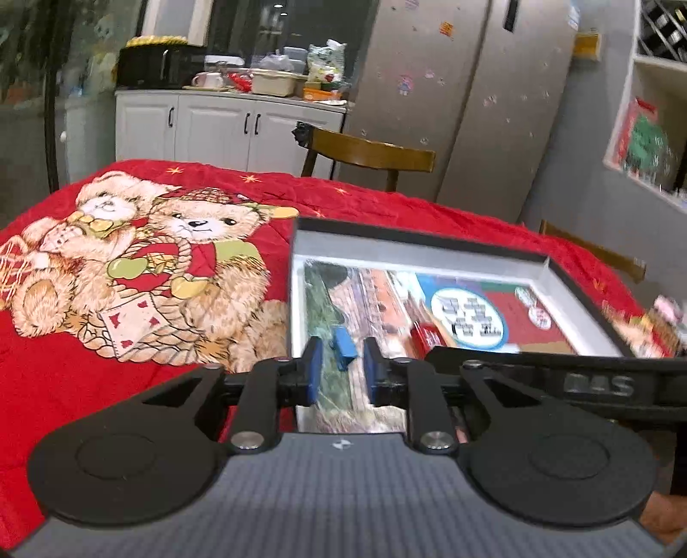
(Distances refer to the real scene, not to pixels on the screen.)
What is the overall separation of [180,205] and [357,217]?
0.711 ft

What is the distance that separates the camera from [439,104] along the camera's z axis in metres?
1.136

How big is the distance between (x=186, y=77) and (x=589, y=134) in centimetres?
203.9

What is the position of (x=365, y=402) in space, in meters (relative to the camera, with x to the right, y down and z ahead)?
(0.012, 0.077, 0.176)

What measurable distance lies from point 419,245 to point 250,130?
147.5 centimetres

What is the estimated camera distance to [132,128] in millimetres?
1419

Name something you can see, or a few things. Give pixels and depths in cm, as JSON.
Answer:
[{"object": "blue binder clip", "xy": [344, 344], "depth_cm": 20.6}, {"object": "black box", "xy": [423, 241], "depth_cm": 31.1}]

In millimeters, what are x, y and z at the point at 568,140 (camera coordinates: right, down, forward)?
(1028, -591, 1117)

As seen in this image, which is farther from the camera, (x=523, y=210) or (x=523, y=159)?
(x=523, y=210)

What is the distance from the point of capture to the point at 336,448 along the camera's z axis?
0.058m

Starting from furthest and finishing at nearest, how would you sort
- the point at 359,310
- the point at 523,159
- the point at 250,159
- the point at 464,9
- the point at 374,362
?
the point at 250,159 → the point at 523,159 → the point at 464,9 → the point at 359,310 → the point at 374,362

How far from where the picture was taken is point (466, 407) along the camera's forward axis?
8.2cm

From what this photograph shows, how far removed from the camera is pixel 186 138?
1.485 meters

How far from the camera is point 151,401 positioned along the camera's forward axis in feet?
0.227

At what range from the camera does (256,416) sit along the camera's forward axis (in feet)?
0.222

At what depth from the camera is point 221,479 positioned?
0.046 metres

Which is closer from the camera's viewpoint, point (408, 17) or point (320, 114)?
point (408, 17)

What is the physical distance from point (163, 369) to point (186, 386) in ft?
0.347
